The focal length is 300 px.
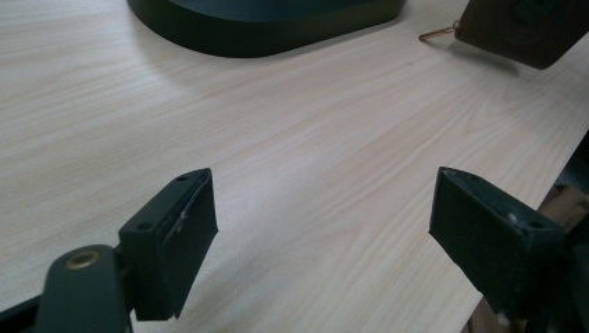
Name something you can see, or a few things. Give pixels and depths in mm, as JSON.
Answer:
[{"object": "pouch", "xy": [528, 32], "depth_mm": 270}]

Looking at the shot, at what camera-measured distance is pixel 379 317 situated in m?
0.144

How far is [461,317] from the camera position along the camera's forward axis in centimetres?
15.4

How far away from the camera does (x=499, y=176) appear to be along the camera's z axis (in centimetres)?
22.1

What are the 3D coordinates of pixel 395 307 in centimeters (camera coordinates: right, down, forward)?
(5.0, 7.0, 14.8)

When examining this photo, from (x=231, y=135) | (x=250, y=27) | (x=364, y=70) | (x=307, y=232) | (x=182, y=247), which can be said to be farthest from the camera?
(x=364, y=70)

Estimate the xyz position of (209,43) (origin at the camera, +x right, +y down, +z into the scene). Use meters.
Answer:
(-0.058, -0.084, 0.205)

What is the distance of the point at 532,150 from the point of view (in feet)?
0.820

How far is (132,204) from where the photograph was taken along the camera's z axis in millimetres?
143

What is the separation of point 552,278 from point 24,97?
0.227 metres

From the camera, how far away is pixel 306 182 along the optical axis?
0.175 metres

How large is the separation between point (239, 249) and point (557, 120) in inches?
12.79

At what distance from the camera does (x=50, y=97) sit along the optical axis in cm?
16.2

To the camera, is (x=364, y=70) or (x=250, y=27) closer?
(x=250, y=27)

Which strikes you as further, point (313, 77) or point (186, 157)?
point (313, 77)

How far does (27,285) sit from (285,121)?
0.148 m

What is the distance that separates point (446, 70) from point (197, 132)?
240 millimetres

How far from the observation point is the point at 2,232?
124mm
